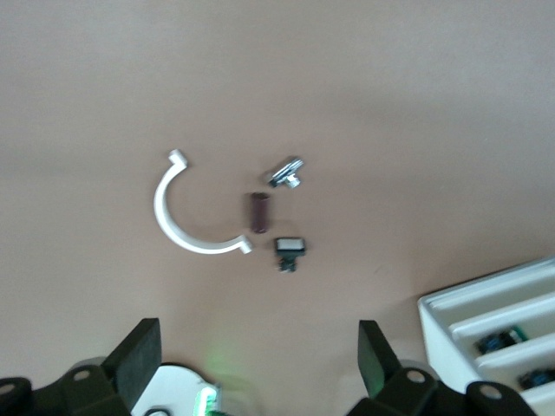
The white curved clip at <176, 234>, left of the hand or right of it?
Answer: left
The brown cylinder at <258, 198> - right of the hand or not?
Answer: Nope
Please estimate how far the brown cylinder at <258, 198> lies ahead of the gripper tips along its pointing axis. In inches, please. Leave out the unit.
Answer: 14.2
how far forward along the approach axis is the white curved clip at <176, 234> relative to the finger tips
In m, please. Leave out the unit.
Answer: 0.378
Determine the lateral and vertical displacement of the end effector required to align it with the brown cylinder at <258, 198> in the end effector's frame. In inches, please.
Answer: left 0.9 and up 2.0
